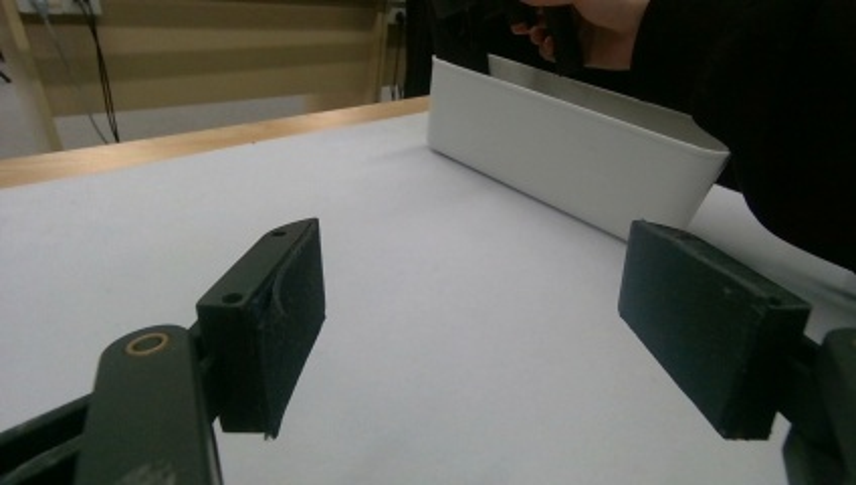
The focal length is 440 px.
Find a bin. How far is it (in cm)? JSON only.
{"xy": [566, 152], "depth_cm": 37.3}
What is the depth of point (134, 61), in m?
1.26
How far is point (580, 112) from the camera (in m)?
0.35
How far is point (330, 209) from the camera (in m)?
0.35
